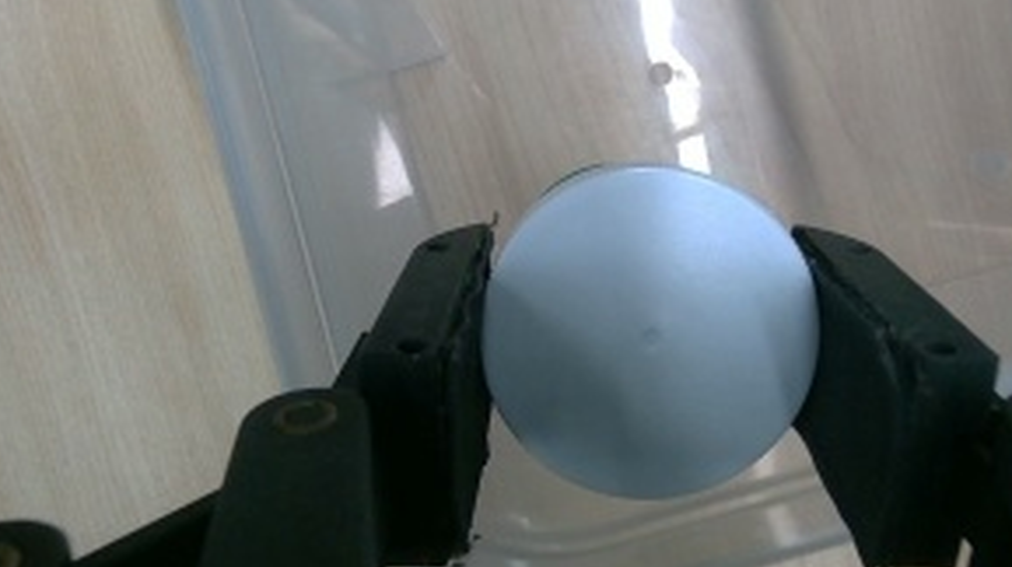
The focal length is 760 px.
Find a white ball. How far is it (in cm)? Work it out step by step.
Position in the image: (649, 334)
Endpoints: (484, 332), (817, 332)
Span in the image = 817 - 484 = 333 px
True span ~ 3.8 cm
Distance = focal length * true span / span in the image = 760 * 3.8 / 333 = 8.7 cm
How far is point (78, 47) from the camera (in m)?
0.196
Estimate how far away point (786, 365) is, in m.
0.087
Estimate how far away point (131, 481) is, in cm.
20.1
